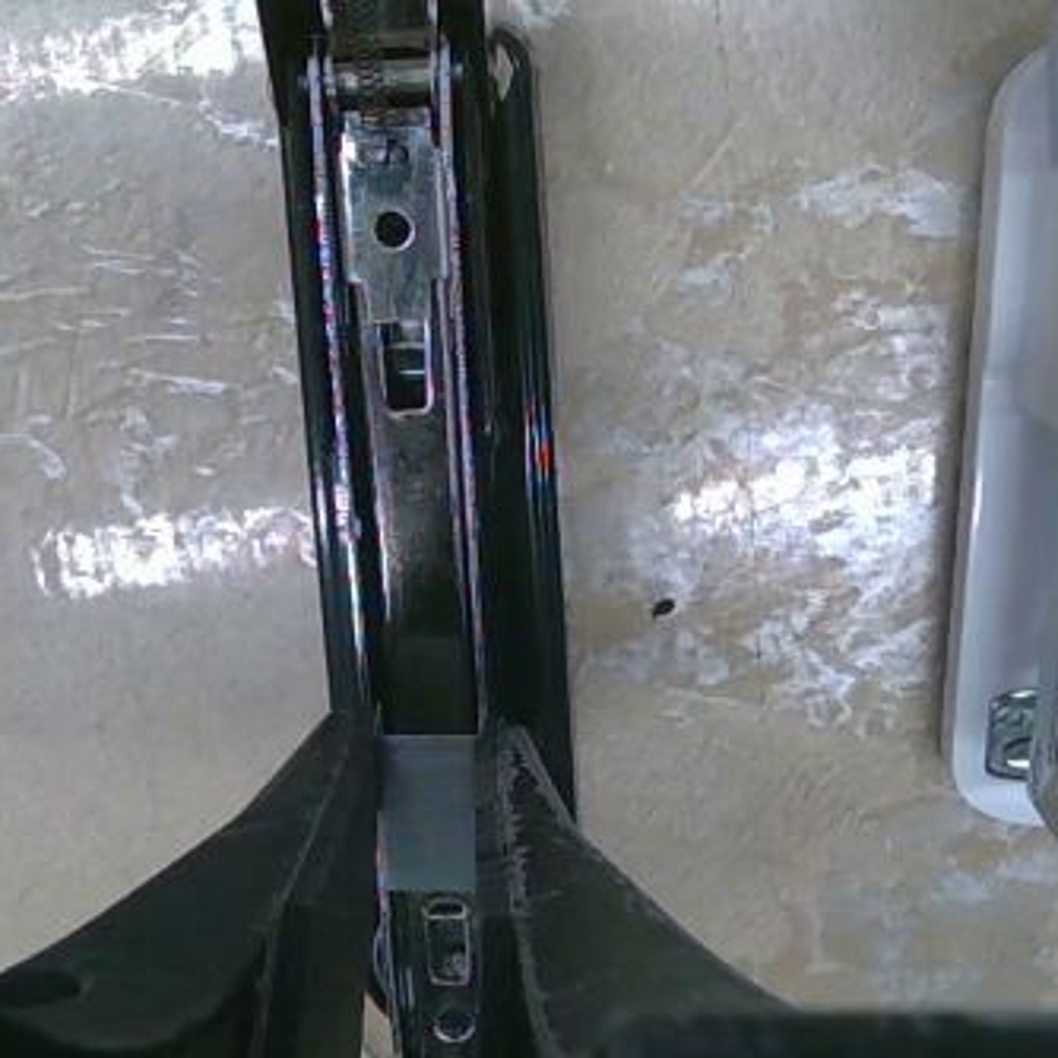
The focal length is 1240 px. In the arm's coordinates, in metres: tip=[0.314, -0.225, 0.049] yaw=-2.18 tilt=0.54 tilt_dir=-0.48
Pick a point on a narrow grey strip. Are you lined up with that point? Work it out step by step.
Narrow grey strip: at (422, 818)
Going straight down, the gripper lands at: (430, 734)
Offset right in the picture ≈ -0.001 m
Offset up in the picture ≈ -0.011 m
Picture right, in the arm's axes = (cos(yaw), sin(yaw)) = (cos(-2.18), sin(-2.18)) = (-0.572, -0.820)
Picture up, in the arm's axes = (-sin(yaw), cos(yaw)) = (0.820, -0.572)
Move = offset right × picture right + offset up × picture up = -0.001 × (-0.572, -0.820) + (-0.011) × (0.820, -0.572) = (-0.008, 0.007) m
Goal = tip + move = (0.314, -0.225) + (-0.008, 0.007) = (0.306, -0.218) m
Length of the move = √((-0.008)² + 0.007²) = 0.011 m
Lined up (within 0.02 m)? 0.011 < 0.02, so yes
